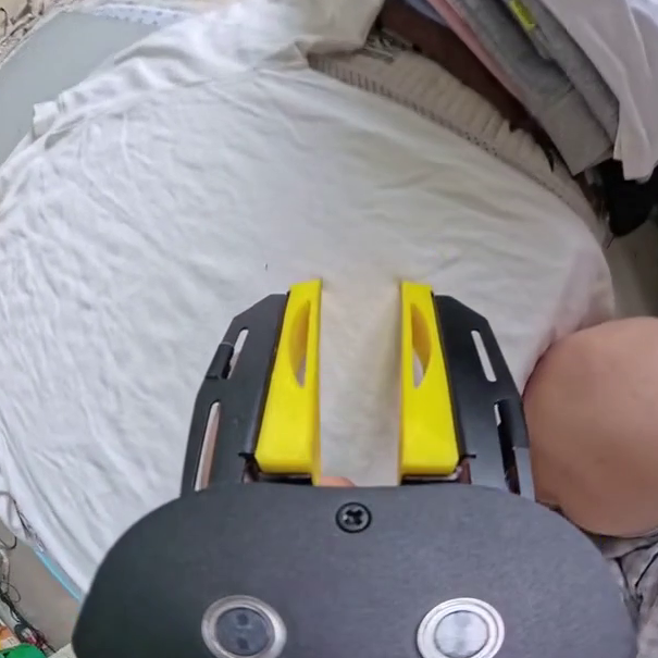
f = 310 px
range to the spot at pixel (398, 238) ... 19.8 cm.
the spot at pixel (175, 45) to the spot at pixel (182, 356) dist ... 40.1 cm.
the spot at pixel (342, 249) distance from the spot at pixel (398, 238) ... 4.0 cm.
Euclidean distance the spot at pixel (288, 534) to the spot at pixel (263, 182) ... 22.3 cm.
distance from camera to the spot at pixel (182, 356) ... 20.1 cm.
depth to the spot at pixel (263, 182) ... 21.2 cm.
